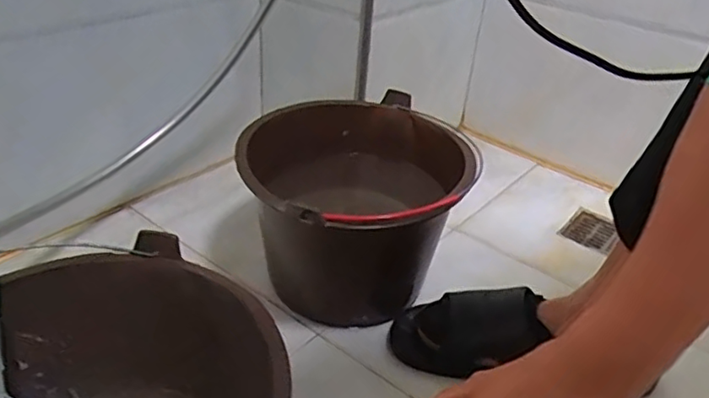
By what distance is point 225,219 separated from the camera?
0.876 m

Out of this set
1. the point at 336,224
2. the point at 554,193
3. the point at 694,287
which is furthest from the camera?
the point at 554,193

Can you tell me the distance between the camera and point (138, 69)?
0.935m

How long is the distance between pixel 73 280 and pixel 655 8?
2.729ft

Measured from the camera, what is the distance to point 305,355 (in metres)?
0.663

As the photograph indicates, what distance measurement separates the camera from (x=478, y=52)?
3.593 ft

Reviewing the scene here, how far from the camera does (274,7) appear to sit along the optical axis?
78.4 cm

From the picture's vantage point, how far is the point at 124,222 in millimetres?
840

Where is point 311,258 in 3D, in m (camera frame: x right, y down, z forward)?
(-0.045, 0.063, 0.650)

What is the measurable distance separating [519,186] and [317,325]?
49.0cm

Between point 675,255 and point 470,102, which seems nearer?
point 675,255

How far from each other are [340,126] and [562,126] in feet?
1.428

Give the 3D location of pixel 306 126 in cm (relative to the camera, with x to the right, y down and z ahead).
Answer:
(-6.0, -9.1, 77.0)

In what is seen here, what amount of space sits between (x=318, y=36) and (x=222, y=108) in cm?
18.0

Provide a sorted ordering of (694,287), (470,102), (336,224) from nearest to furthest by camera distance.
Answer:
(694,287), (336,224), (470,102)

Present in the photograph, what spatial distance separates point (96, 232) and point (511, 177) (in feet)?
2.174

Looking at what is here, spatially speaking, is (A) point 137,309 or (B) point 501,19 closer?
(A) point 137,309

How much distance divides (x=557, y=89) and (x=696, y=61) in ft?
0.747

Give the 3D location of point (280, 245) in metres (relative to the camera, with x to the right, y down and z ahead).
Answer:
(-0.077, 0.049, 0.639)

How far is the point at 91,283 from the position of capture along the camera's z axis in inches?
18.95

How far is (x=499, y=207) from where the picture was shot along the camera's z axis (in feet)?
3.233

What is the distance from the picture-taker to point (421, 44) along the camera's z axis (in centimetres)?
95.0

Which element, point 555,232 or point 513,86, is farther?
point 513,86
